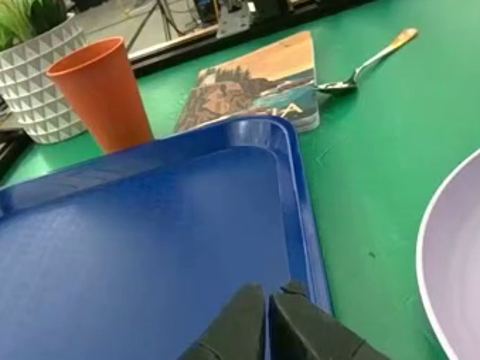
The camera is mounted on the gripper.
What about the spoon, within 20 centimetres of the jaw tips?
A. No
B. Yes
A. No
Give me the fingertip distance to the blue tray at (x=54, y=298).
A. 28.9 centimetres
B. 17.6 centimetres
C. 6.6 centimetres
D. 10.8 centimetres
A. 28.9 centimetres
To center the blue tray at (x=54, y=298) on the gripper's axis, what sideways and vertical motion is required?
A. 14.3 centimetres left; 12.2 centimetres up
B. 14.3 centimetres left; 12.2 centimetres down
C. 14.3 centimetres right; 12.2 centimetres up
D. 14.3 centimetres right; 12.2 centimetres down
B. 14.3 centimetres left; 12.2 centimetres down
